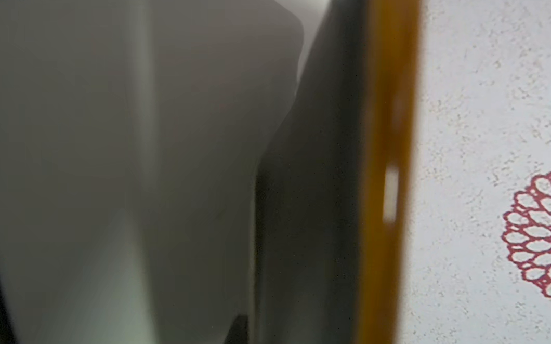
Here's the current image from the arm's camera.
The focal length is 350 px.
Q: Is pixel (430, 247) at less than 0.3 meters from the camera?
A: Nope
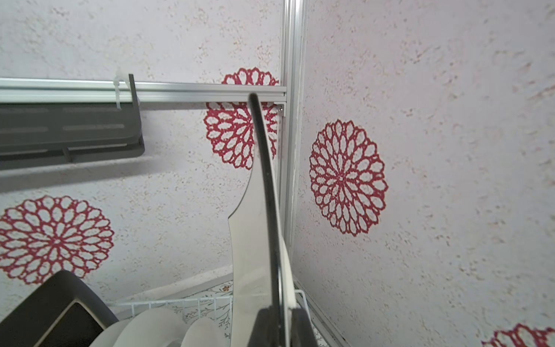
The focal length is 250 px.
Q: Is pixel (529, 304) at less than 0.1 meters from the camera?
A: Nope
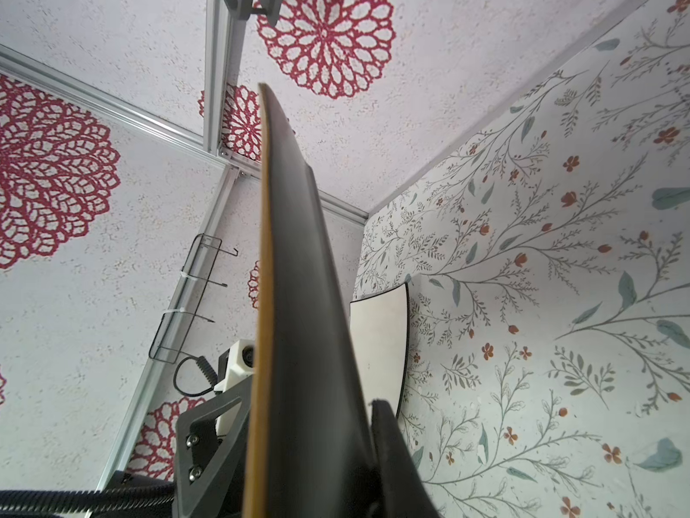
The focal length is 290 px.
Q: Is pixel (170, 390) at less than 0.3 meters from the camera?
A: Nope
